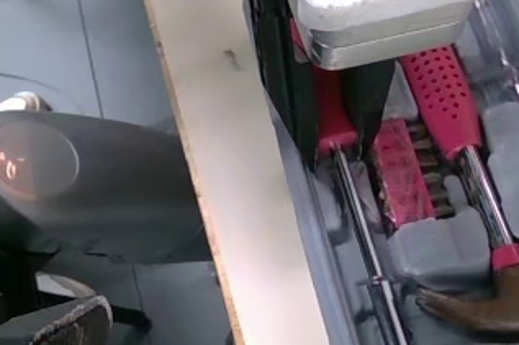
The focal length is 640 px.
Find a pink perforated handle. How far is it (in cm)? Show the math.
Position in the image: (436, 74)
Opposite edges: (421, 111), (470, 92)
Size in pixels = √((470 - 421)² + (111 - 92)²) = 53 px
Real size ≈ 2.1 cm
Depth = focal length · real size / size in pixels = 640 · 2.1 / 53 = 25.4 cm
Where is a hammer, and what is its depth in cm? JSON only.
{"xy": [508, 316], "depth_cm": 23.6}
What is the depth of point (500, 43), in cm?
27.5
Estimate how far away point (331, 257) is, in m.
0.259
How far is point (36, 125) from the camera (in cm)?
40.3
